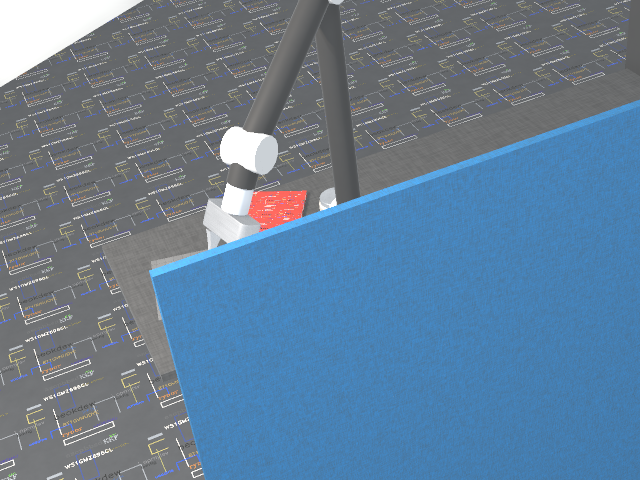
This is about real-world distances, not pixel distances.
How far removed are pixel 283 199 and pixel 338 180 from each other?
484 mm

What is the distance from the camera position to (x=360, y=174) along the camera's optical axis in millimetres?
2889

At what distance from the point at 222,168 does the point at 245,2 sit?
1.58 m

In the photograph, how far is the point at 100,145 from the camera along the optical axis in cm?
442.5

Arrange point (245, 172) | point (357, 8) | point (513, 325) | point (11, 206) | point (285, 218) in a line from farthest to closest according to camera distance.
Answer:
point (357, 8) > point (11, 206) > point (285, 218) > point (513, 325) > point (245, 172)

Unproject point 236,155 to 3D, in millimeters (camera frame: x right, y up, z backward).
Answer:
(-158, 160, -1931)

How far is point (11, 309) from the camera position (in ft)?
11.82

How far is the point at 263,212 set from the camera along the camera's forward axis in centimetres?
276.7

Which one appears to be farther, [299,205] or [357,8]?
[357,8]

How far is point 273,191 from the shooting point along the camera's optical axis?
284.0 centimetres

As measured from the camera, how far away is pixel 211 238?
204.3 cm

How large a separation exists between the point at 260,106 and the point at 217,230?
0.26 meters

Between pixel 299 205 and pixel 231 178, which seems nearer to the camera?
pixel 231 178

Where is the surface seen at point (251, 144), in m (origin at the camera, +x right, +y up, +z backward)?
(-0.129, 0.179, -1.914)

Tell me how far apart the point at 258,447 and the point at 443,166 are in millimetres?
1147

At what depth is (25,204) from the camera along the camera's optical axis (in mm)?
4122

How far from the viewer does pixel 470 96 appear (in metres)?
4.43

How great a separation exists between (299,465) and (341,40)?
89.1 cm

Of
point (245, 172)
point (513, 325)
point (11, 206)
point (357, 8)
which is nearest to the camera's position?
point (245, 172)

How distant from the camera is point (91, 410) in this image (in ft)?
10.41

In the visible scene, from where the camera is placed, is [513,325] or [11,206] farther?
[11,206]

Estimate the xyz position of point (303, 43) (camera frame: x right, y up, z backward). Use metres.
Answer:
(-0.032, 0.386, -2.001)

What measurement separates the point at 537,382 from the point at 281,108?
2.866 ft
